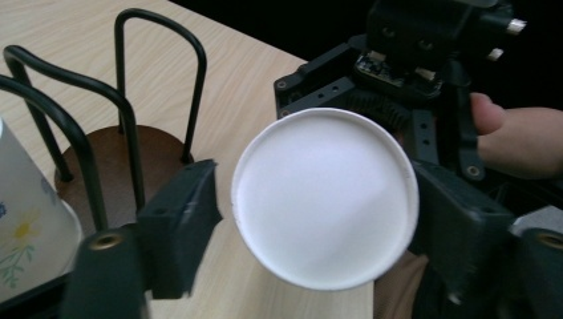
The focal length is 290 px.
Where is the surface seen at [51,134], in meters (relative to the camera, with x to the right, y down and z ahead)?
(-0.151, -0.016, 0.187)

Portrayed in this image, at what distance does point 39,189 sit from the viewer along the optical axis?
4.71 inches

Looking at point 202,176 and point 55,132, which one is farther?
point 55,132

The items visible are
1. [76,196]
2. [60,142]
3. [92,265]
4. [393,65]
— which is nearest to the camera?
[92,265]

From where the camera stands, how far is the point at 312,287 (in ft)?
0.254

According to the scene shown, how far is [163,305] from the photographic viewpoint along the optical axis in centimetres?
19.7

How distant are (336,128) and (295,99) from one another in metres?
0.090

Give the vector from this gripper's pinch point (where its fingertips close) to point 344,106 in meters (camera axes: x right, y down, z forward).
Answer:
(0.027, -0.038, 0.055)

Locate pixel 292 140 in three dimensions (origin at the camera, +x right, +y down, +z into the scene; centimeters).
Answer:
(0.3, -0.6, 8.7)

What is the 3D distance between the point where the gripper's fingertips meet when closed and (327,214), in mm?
32

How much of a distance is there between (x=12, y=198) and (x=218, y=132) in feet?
0.741

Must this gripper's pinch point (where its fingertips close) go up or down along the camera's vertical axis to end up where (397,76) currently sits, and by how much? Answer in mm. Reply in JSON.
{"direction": "up", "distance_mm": 54}

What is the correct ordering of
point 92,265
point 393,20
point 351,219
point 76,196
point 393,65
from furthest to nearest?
point 76,196 > point 393,65 > point 393,20 > point 351,219 > point 92,265

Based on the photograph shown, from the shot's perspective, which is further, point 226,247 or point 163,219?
point 226,247

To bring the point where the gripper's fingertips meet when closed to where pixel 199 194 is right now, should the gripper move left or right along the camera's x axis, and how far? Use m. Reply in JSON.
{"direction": "left", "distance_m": 0.032}

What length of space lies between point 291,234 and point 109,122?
0.273 meters

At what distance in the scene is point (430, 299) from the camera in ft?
1.094

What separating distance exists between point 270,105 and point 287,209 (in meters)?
0.316

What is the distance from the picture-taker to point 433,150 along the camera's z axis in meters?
0.140

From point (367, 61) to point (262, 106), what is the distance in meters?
0.227

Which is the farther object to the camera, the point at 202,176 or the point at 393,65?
the point at 393,65

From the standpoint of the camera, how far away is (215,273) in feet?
0.730

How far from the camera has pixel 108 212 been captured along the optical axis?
216mm

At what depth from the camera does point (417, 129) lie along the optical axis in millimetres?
146

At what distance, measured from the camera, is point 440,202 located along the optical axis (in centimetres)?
7.4

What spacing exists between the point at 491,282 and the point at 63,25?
0.481 m

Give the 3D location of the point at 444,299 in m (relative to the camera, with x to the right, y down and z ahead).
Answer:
(0.188, 0.162, 0.330)
